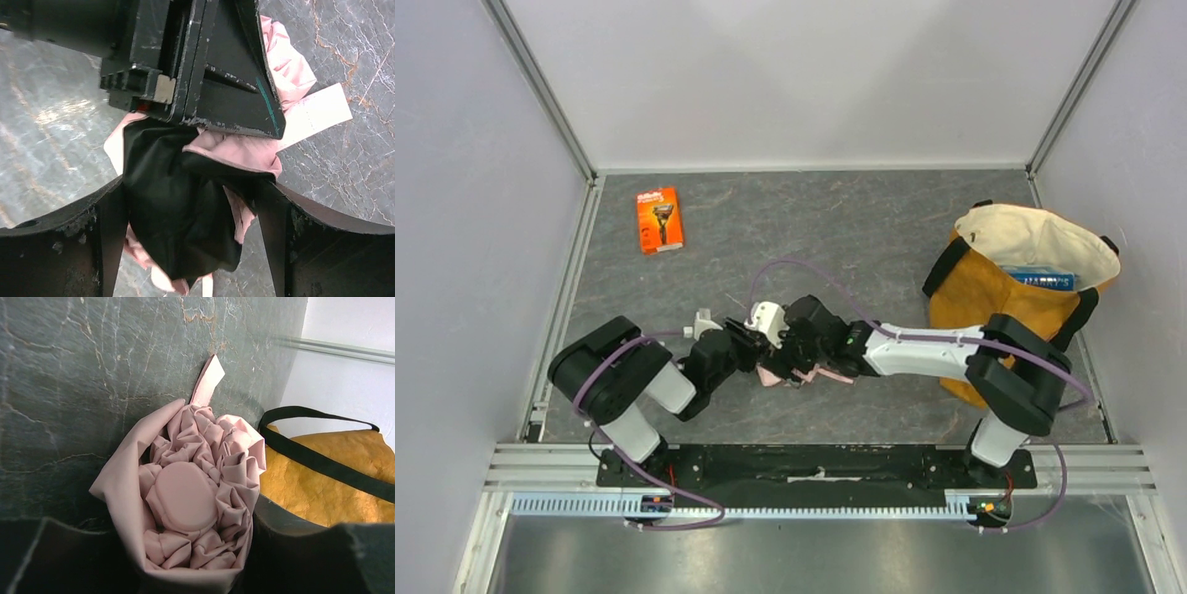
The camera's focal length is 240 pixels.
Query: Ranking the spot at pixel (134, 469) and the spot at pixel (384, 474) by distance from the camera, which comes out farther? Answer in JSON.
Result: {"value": "spot at pixel (384, 474)"}
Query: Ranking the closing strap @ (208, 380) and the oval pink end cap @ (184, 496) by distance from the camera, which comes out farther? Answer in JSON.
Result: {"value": "closing strap"}
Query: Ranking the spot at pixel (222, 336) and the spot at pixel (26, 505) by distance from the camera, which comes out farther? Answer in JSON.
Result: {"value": "spot at pixel (222, 336)"}
